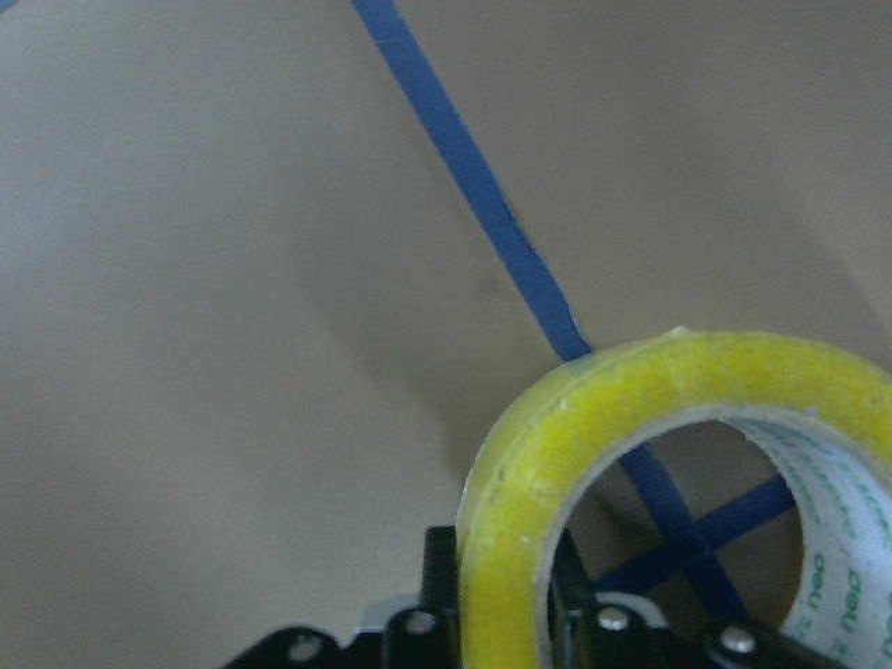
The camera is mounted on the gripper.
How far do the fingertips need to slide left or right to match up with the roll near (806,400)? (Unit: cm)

right: 6

